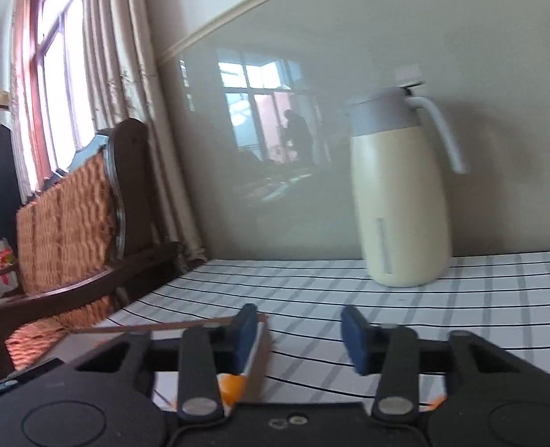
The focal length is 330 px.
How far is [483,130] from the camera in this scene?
43.1cm

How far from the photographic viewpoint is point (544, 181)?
1.272 feet

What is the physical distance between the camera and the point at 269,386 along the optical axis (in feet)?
1.00

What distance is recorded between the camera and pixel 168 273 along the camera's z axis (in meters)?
0.82

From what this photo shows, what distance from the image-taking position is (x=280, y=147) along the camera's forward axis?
66.1 cm

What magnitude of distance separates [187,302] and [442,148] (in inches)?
19.98

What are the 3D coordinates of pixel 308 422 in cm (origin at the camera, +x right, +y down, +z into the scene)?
(0.5, 3.6, 5.2)

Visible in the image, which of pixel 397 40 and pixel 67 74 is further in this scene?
pixel 67 74

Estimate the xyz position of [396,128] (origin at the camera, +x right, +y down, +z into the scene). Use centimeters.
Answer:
(15.4, -12.3, 39.7)

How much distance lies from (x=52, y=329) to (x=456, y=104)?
1363mm

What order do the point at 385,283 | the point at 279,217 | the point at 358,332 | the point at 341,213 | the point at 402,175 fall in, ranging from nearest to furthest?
the point at 358,332 → the point at 402,175 → the point at 385,283 → the point at 341,213 → the point at 279,217

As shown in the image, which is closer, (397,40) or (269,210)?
(397,40)

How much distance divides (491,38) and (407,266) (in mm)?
384

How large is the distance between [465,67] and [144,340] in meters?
0.55

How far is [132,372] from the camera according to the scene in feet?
0.22

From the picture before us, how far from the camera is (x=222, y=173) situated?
77.3 cm

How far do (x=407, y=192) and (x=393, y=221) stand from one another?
0.04 metres

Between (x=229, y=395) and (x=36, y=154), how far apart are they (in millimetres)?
2123

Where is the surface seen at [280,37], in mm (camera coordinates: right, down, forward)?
(5, -369, 591)

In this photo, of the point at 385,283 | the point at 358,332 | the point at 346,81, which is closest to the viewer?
the point at 358,332

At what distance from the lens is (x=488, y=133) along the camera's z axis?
0.43 m

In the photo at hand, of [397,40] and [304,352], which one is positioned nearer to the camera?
[304,352]

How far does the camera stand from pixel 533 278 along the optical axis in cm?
33.8
